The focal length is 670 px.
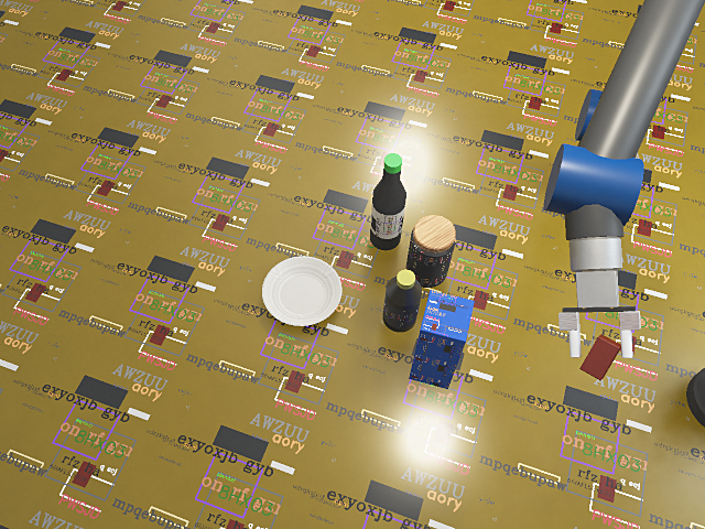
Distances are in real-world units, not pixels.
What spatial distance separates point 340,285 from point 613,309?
1.641ft

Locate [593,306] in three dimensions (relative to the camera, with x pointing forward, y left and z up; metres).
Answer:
(0.884, -0.312, -0.055)

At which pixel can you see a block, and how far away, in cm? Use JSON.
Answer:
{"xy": [600, 357], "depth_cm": 87.3}

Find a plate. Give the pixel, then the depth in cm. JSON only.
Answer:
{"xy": [302, 291], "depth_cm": 124.0}

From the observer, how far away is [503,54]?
1.59 m

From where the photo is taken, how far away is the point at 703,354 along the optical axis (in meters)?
1.19

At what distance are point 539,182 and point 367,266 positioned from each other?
1.339ft

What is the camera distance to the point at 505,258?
4.232 feet

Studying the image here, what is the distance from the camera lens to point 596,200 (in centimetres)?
85.9

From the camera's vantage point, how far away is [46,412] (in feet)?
3.65

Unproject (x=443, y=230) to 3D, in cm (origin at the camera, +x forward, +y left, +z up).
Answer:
(115.8, -15.6, 5.8)

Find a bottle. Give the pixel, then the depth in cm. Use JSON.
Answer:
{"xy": [402, 302], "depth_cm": 111.6}

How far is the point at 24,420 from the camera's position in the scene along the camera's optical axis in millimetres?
1105

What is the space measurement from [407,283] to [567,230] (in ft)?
0.95

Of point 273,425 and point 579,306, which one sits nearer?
point 579,306

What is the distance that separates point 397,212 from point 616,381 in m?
0.47

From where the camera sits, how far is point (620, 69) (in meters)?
0.89

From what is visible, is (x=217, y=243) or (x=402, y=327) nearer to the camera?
(x=402, y=327)

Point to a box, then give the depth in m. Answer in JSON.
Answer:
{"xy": [441, 338], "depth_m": 0.999}

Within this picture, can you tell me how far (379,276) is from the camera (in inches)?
49.79

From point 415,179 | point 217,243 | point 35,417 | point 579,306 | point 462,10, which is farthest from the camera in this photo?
point 462,10
